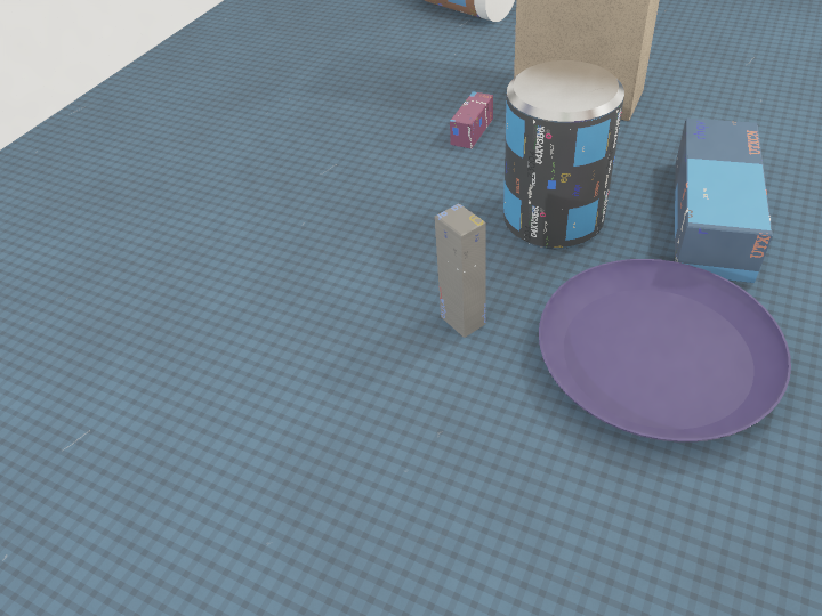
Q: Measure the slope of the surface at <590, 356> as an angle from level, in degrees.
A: 0 degrees.
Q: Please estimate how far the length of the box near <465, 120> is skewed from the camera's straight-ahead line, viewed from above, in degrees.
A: 30 degrees.
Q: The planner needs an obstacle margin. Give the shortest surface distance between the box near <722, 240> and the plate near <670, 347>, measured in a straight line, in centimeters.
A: 0.5 cm.
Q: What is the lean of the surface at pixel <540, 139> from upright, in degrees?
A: 0 degrees.
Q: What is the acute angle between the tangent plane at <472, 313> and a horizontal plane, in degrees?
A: 90 degrees.
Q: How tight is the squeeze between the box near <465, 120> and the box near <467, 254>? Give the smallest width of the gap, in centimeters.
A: 18.6 cm.
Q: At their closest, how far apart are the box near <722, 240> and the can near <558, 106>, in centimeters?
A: 5.0 cm.
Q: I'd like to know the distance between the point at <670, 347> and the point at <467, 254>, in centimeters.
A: 14.1 cm.
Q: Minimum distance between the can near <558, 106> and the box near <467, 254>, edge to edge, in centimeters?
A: 7.4 cm.
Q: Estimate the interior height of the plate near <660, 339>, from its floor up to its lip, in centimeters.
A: 1.3 cm.
